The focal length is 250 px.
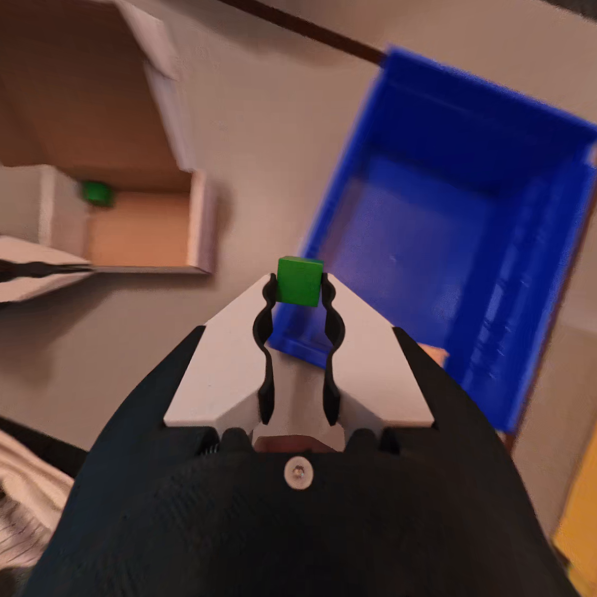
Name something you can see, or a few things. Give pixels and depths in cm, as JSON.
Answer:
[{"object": "green cube", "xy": [298, 281], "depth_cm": 14.1}]

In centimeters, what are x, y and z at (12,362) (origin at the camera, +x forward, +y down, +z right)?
(29.2, 7.5, -33.3)

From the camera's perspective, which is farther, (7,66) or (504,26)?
(504,26)

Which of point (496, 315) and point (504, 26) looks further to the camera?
point (504, 26)

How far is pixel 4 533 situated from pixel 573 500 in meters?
0.654

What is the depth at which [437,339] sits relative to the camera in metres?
0.304

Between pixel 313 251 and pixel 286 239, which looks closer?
pixel 313 251

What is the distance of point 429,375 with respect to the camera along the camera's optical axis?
7.5 cm

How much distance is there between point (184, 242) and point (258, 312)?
25.3 centimetres

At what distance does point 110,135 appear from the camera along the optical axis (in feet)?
0.762

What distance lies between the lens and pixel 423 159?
315 millimetres

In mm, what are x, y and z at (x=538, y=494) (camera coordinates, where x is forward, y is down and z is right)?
(302, 237, 289)

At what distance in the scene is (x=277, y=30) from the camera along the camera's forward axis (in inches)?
13.03

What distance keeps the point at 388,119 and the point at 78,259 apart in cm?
36.6

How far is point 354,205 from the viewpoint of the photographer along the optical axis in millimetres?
314

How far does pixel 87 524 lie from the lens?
46 millimetres

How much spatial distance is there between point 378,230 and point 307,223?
0.089 meters

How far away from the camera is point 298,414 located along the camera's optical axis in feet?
0.976
